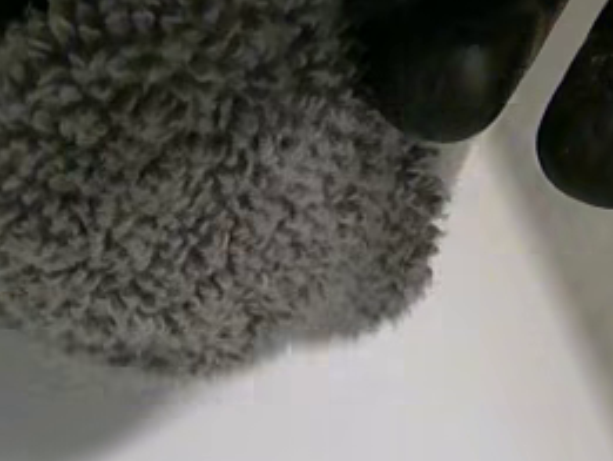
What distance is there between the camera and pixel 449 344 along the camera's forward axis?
0.476 m

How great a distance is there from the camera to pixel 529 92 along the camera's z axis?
0.627m

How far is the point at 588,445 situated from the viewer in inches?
22.80

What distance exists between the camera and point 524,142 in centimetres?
63.4

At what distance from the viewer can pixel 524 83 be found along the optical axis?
24.65 inches

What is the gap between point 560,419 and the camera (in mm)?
558

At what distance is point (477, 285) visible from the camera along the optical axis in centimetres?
53.4
